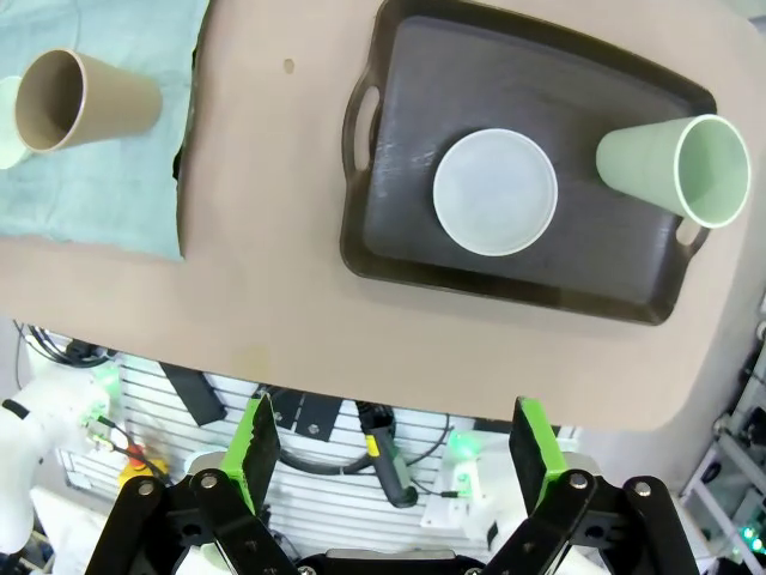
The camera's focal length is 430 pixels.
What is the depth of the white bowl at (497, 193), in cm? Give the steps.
Physical span ~ 11.5 cm
Edges: (495, 128), (495, 255)
Span in pixels = 255 - 128 = 127 px
Distance from the camera = focal length * physical span / span in pixels = 430 * 11.5 / 127 = 38.9 cm
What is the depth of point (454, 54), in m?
0.380
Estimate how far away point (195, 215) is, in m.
0.436
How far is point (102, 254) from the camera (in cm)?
44.9
